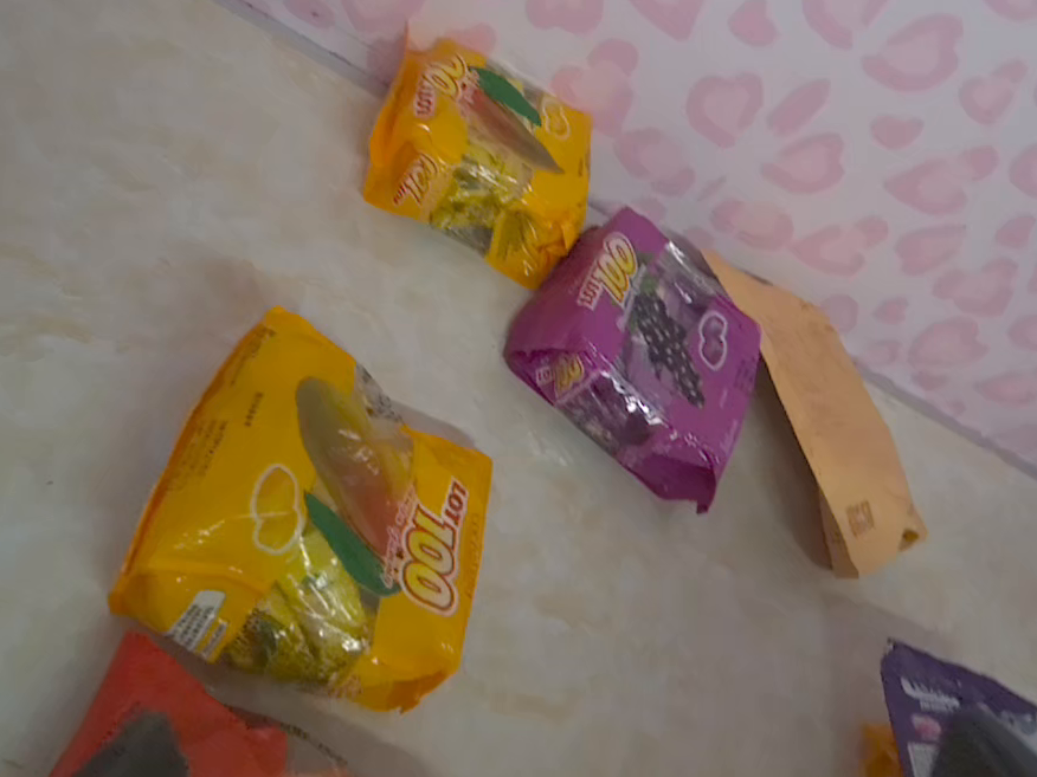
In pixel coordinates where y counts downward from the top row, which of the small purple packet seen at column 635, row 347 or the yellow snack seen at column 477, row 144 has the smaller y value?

the yellow snack

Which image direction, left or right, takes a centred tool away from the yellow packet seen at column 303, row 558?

right

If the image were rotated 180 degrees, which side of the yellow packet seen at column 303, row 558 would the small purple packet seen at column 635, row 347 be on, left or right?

left

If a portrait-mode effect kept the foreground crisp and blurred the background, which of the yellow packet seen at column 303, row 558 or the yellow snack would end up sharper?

the yellow packet

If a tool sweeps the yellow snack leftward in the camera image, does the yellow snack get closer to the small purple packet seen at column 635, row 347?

no

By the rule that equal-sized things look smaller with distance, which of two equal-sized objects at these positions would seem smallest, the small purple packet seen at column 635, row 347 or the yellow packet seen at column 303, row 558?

the small purple packet

